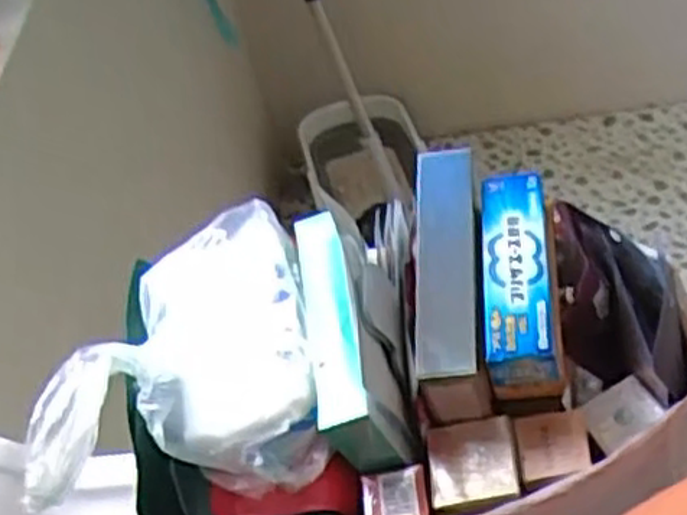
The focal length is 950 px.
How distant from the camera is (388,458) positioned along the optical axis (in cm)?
44.7

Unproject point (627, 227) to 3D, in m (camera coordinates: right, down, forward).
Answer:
(0.606, -0.066, 1.994)

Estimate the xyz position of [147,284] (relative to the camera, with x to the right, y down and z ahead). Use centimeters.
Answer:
(-9.5, 1.4, 48.2)

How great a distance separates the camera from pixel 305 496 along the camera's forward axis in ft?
1.43

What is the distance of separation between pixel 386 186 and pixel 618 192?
0.53m

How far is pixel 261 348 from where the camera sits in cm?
44.8

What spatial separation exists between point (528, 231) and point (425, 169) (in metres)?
0.07

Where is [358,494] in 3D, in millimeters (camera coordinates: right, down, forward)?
(7, 109, 437)

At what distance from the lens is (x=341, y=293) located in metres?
0.45

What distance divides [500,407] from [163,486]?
159mm

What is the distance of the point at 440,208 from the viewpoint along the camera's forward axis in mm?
488

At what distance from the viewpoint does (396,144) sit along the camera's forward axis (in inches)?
82.49

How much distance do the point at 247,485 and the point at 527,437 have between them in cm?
13.2

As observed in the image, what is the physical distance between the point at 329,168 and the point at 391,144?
152mm

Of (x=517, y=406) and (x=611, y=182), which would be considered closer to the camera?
(x=517, y=406)

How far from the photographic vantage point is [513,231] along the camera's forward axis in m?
0.46

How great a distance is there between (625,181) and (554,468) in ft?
5.82

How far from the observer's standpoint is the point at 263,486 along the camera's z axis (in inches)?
17.28

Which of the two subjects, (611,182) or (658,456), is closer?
(658,456)

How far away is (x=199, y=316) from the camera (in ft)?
1.51

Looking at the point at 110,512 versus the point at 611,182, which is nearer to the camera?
the point at 110,512

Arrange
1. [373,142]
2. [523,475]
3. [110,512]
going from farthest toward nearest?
[373,142]
[110,512]
[523,475]

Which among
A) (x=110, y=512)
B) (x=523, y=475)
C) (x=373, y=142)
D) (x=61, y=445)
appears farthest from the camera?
(x=373, y=142)
